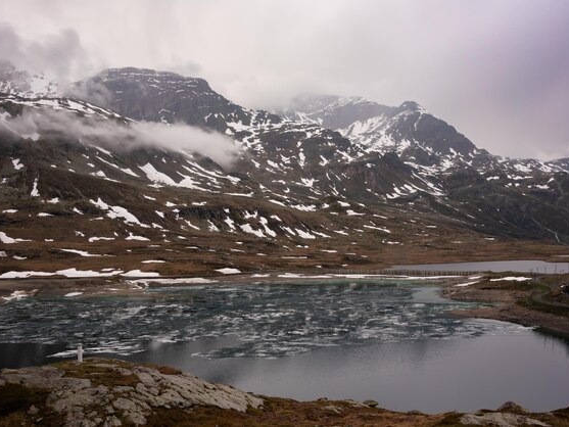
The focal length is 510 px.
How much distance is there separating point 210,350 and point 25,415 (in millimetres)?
45442

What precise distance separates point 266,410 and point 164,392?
9456mm

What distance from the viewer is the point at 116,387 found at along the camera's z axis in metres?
34.8

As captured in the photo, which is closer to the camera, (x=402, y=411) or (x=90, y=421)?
(x=90, y=421)

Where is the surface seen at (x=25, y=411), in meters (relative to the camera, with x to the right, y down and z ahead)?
(-15.68, 11.98, 30.95)

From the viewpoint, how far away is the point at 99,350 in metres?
73.6

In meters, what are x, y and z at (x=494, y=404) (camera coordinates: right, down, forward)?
(22.69, 20.59, 54.71)

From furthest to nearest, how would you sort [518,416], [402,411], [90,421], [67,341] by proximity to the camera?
[67,341] > [402,411] > [518,416] > [90,421]

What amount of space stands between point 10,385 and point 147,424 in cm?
949

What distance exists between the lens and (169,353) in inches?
2874

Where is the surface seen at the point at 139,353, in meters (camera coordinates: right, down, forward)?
(-20.60, 20.03, 72.61)

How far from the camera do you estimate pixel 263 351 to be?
242ft

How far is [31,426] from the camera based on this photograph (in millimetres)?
29639

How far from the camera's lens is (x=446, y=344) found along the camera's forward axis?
79562 mm

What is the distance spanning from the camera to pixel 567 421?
3761 centimetres

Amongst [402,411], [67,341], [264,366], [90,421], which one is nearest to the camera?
[90,421]

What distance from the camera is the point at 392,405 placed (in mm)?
53409

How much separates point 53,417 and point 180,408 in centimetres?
826

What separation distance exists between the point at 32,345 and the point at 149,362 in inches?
866

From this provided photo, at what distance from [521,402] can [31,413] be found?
159 ft

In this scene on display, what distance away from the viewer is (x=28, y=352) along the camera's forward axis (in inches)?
2862

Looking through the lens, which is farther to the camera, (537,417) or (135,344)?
(135,344)

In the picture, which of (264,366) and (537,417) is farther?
(264,366)
